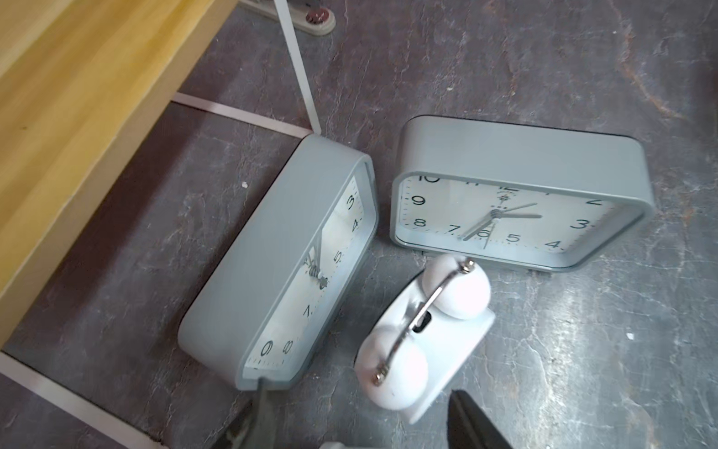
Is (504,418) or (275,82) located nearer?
(504,418)

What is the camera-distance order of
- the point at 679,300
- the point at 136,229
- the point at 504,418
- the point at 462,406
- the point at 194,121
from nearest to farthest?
1. the point at 462,406
2. the point at 504,418
3. the point at 679,300
4. the point at 136,229
5. the point at 194,121

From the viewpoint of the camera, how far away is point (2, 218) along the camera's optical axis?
11.8cm

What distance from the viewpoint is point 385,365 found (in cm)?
14.2

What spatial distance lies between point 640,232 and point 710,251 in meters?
0.051

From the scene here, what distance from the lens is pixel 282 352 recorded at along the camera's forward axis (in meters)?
0.201

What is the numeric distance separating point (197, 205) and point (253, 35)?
223 mm

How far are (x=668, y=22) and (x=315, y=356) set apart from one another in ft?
1.628

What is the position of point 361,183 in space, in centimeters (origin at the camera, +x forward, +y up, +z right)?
(20.0, 2.5, 0.1)

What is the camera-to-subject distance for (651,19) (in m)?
0.348

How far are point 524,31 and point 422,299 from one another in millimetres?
345

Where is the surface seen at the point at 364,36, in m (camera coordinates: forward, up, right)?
(0.375, 0.211, 0.006)

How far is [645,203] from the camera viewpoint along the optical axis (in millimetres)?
162

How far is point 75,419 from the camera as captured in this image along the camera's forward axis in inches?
9.36

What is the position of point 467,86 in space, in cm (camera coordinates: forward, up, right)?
(33.3, 13.9, 11.6)

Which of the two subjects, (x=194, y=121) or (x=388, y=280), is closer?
(x=388, y=280)

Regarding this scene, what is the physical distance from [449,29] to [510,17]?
0.072 metres

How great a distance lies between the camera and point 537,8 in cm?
36.9

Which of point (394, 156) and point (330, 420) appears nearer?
point (330, 420)

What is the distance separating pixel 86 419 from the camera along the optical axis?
235mm

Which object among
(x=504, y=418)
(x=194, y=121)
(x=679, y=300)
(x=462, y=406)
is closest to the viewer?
(x=462, y=406)

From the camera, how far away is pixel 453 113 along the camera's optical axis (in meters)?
0.322

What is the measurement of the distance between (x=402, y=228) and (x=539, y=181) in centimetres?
10.2
